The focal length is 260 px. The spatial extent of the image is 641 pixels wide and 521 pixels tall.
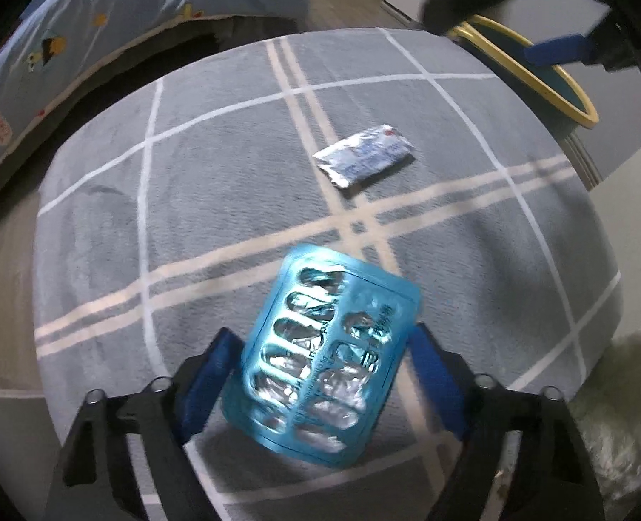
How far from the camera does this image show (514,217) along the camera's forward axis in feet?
0.452

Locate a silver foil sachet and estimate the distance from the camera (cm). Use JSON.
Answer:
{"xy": [365, 156], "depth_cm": 14.1}

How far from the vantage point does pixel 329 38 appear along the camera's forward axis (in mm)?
198

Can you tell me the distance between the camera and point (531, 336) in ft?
0.374

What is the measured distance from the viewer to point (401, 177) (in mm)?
146

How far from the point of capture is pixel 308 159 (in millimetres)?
150

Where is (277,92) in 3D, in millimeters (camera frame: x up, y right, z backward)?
(130, -33, -170)

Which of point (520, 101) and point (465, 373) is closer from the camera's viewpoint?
point (465, 373)

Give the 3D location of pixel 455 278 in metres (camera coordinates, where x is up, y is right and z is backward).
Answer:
(-0.010, 0.072, -0.127)

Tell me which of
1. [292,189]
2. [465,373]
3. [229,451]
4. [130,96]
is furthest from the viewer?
[130,96]

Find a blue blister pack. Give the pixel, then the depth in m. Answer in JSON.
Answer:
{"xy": [324, 363], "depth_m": 0.104}

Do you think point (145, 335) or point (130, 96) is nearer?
point (145, 335)

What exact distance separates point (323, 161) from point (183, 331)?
0.120 metres

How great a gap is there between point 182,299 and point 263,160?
0.093 meters

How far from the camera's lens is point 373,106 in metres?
0.166

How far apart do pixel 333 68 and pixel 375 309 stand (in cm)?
19.9

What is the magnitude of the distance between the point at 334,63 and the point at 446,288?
20.5cm

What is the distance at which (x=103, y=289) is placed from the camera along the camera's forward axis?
0.121 meters

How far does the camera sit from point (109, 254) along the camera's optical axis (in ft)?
0.420

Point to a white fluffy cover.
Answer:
[622,406]
